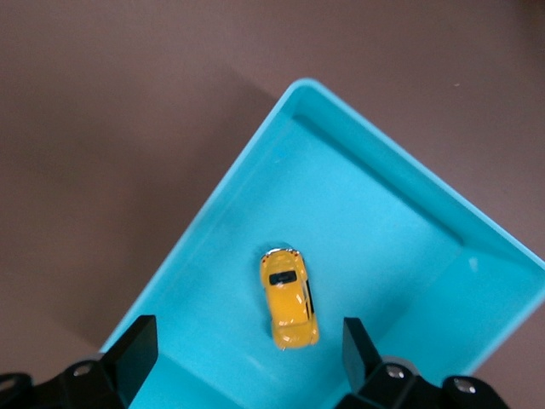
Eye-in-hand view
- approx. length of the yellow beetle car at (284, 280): 10cm.
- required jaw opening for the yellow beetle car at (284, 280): 4cm.
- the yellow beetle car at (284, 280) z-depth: 31cm.
